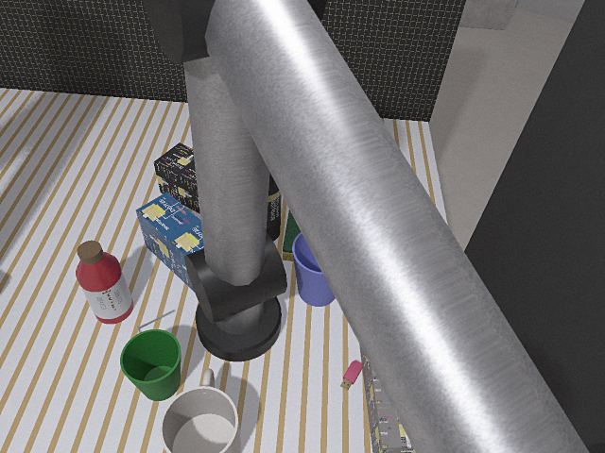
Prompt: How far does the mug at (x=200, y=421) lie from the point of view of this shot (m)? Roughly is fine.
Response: 0.64 m

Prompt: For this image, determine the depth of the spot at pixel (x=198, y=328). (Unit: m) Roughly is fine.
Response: 0.69 m

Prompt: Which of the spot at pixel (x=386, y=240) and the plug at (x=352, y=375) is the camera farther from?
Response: the plug at (x=352, y=375)

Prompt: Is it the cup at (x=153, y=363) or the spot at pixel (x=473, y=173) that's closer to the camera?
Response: the cup at (x=153, y=363)

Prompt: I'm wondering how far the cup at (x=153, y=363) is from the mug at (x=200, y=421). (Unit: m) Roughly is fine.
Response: 0.10 m

